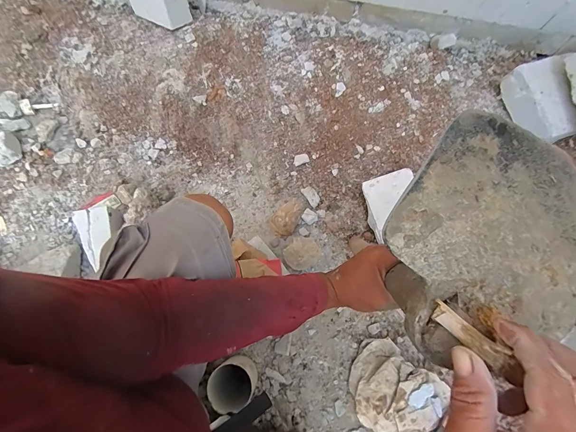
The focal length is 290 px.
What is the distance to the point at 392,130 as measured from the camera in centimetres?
80.5

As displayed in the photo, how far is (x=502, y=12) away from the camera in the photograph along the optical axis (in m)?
0.82

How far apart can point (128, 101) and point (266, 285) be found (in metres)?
0.80

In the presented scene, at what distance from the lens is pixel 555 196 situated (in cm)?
25.8

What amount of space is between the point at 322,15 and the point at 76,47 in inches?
29.90

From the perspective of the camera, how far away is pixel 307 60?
0.84 m

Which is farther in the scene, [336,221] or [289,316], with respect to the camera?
[336,221]

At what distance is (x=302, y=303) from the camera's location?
1.245 ft

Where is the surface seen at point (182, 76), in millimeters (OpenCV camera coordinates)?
(-298, -394, 825)

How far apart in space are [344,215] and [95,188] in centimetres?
71.3

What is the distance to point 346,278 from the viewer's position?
0.39m

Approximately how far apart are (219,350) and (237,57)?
0.79 metres

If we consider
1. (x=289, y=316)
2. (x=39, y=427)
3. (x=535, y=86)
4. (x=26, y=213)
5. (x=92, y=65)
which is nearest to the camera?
(x=39, y=427)

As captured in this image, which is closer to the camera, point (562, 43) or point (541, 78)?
point (541, 78)

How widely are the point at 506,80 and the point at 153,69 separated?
0.95 m

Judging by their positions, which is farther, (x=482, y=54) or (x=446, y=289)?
(x=482, y=54)

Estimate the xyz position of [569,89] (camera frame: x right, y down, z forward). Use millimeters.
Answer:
(658, -296, 682)

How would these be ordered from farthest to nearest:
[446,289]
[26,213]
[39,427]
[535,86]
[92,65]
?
[92,65] → [26,213] → [535,86] → [446,289] → [39,427]

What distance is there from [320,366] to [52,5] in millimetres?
1320

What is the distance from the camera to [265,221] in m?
0.82

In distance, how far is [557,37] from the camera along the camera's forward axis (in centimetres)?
87.5

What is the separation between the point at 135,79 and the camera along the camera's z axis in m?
0.86

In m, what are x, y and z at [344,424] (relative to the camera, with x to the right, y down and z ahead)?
(0.131, 0.482, 0.675)
